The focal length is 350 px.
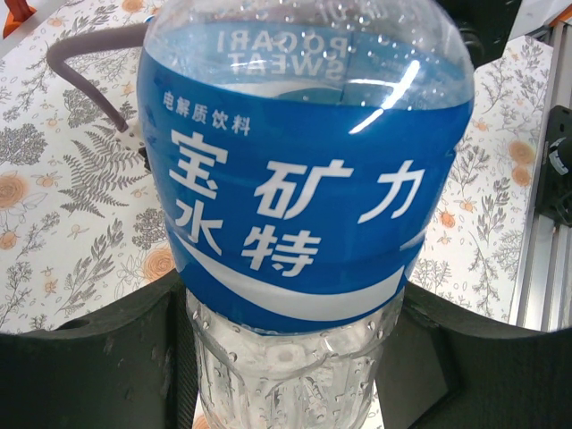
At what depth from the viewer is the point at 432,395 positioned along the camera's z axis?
71mm

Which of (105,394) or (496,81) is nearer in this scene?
(105,394)

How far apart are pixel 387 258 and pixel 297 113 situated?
0.033 meters

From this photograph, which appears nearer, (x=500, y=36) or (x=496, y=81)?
(x=500, y=36)

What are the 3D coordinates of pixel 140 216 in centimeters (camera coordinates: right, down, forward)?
(-15.9, 0.2, 39.1)

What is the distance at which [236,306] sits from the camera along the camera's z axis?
0.068m

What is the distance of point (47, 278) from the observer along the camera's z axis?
354mm

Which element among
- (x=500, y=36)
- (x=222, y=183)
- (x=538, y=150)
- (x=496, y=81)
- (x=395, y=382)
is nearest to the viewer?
(x=222, y=183)

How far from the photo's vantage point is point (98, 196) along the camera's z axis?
15.50 inches

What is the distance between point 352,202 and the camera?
0.052 m

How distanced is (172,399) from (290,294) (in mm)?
62

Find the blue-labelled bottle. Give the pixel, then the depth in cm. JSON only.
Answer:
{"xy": [304, 206], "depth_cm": 5.2}

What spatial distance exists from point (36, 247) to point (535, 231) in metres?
0.597

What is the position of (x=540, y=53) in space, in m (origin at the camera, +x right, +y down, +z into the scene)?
(0.435, -0.274, 0.585)

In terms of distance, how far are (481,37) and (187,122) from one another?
155mm

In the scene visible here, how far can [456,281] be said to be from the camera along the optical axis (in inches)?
16.18

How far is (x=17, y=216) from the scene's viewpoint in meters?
0.373

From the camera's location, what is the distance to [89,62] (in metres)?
0.460
